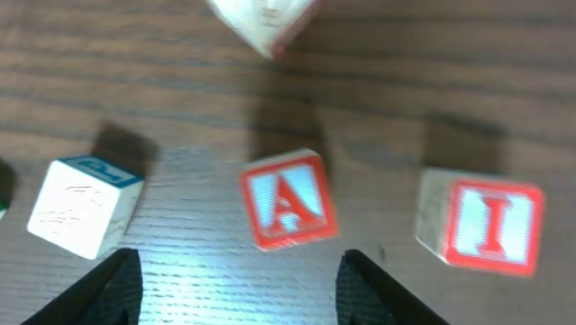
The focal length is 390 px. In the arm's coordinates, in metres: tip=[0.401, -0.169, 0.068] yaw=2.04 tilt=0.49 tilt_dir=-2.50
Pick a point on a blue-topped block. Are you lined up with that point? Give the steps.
Blue-topped block: pixel (85, 205)
Where the gripper would land: (243, 227)
Gap right in the image ~ -0.060 m
Gap up in the image ~ 0.006 m
Image right, in the arm's axes = (cos(yaw), sin(yaw)) = (cos(2.04), sin(2.04)) = (-0.452, 0.892)
Image up, in the arm's axes = (-sin(yaw), cos(yaw)) = (-0.892, -0.452)
Move = gap right * image right + gap up * image up = -0.060 * (-0.452, 0.892) + 0.006 * (-0.892, -0.452) = (0.022, -0.056) m
Target = tip + move = (0.401, -0.169) + (0.022, -0.056) = (0.423, -0.225) m
Distance to move = sqrt(0.022**2 + (-0.056)**2) = 0.060 m
Lined up (within 0.02 m)? 0.060 >= 0.02, so no
